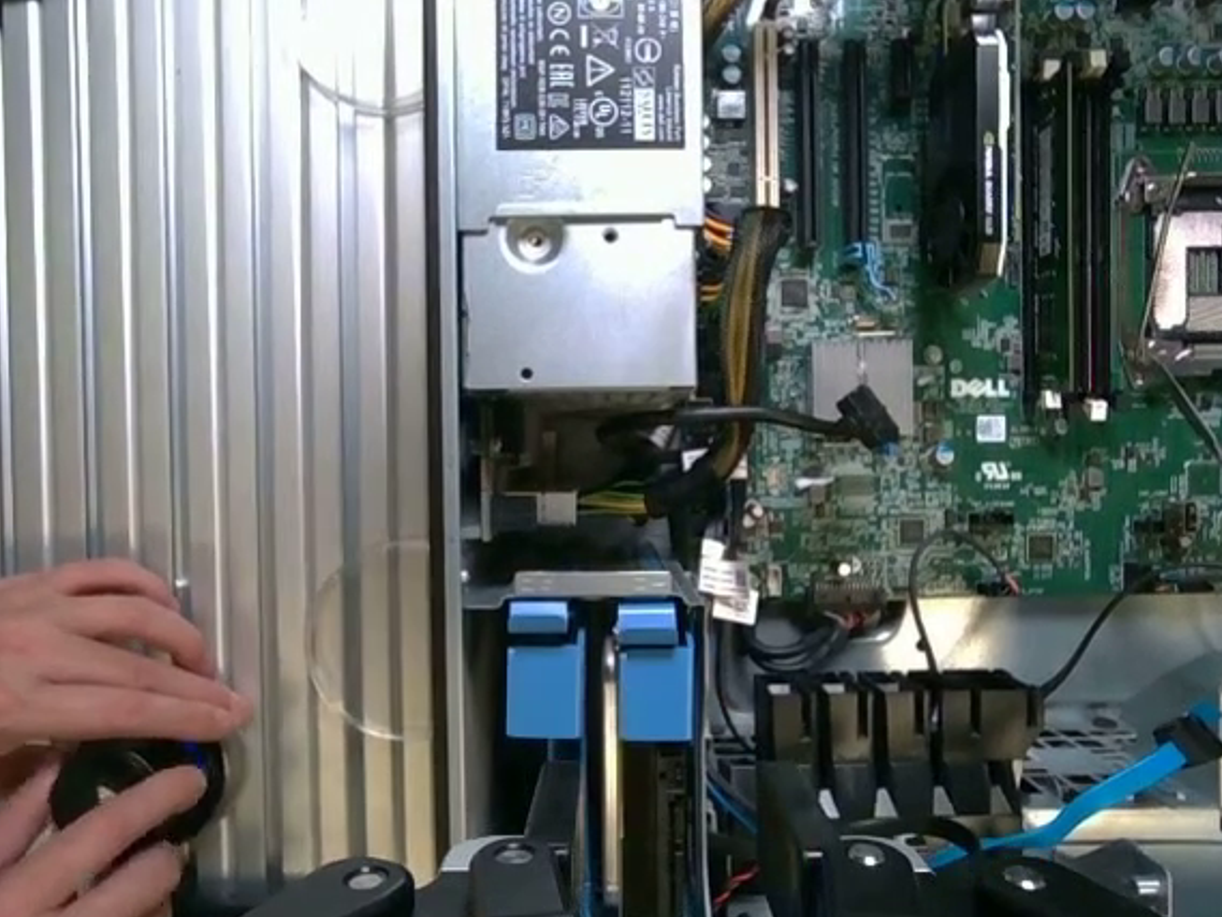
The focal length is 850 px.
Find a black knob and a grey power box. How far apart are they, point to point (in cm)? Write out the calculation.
Black knob: pixel (102, 769), depth: about 34.7 cm
Grey power box: pixel (578, 35), depth: about 22.5 cm
Gap in the image plane: about 31.4 cm
Depth gap = 34.7 - 22.5 = 12.2 cm
Total distance = sqrt(gap in the image plane^2 + depth gap^2) = sqrt(31.4^2 + 12.2^2) = 33.7 cm
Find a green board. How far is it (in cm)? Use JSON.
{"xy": [836, 512], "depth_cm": 37.8}
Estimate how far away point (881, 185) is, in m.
0.375
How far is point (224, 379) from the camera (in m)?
0.401
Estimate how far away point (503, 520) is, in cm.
25.5
